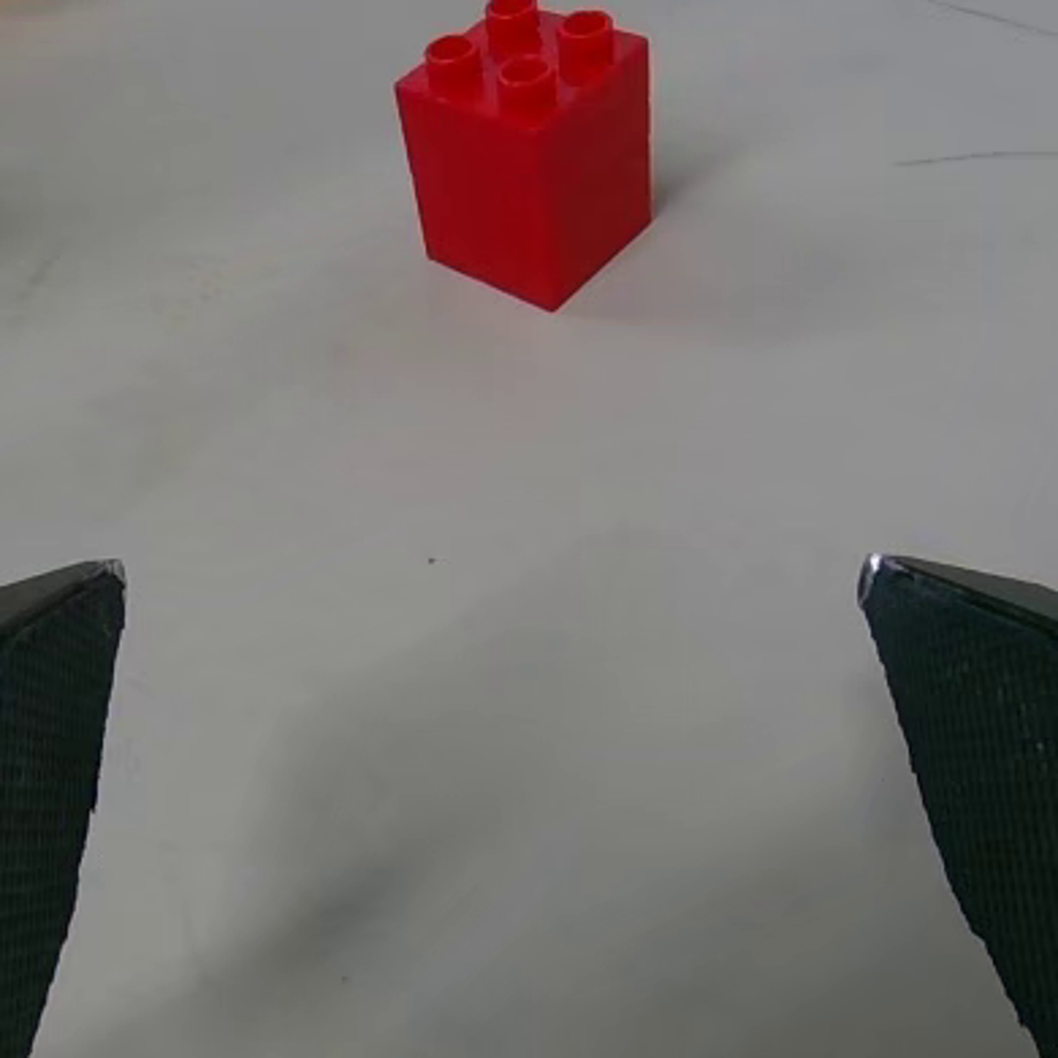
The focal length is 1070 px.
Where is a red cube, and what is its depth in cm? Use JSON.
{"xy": [524, 109], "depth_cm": 16.1}
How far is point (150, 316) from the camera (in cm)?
19.5
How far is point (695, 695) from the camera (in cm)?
12.6
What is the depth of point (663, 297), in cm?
17.8
